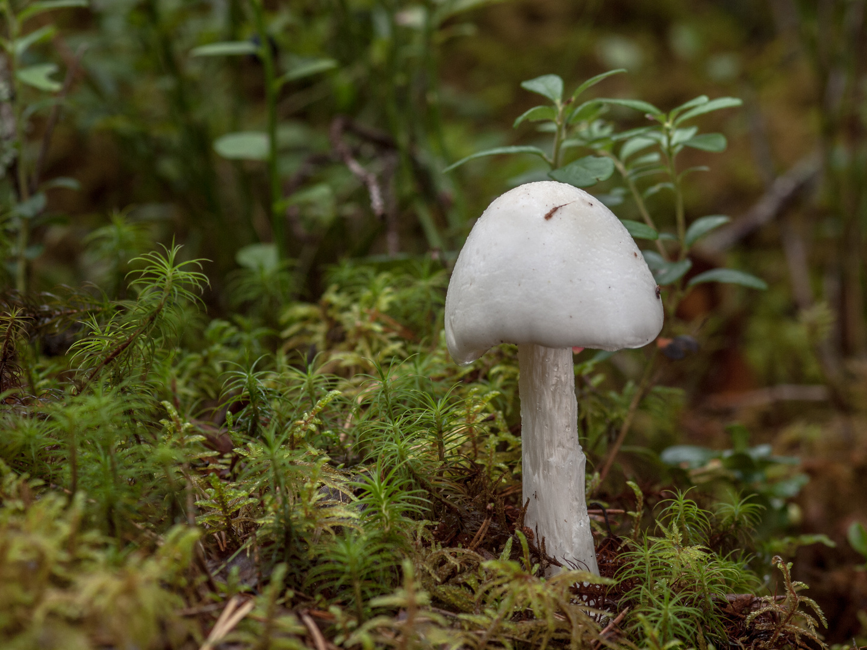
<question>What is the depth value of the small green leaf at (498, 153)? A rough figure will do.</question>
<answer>23 centimetres</answer>
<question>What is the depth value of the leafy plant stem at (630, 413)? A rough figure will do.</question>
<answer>26 centimetres</answer>
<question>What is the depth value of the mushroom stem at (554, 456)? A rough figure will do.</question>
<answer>21 centimetres</answer>
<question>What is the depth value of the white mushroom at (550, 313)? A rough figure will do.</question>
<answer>19 centimetres</answer>
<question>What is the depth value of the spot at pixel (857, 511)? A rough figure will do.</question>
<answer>34 centimetres</answer>
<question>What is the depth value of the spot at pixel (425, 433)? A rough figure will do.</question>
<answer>22 centimetres</answer>
